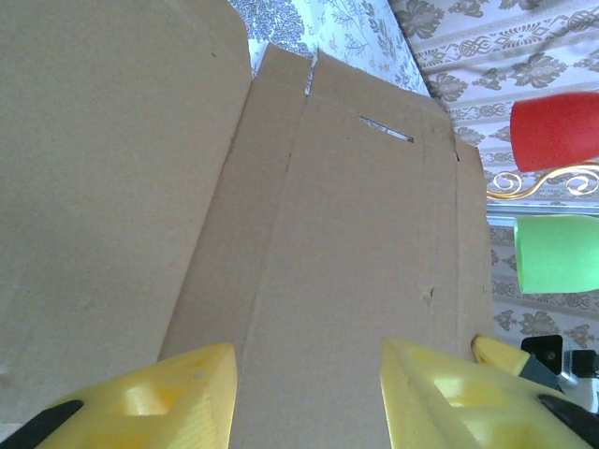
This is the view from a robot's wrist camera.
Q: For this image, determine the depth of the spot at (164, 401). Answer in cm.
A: Approximately 7.4 cm.
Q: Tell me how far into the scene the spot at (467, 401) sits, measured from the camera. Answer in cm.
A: Estimated at 7.3 cm.
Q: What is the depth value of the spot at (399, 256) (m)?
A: Estimated at 0.287 m.
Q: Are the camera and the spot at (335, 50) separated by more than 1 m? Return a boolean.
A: false
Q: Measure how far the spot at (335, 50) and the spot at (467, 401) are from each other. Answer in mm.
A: roughly 422 mm
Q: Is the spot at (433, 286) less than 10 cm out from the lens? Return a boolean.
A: false
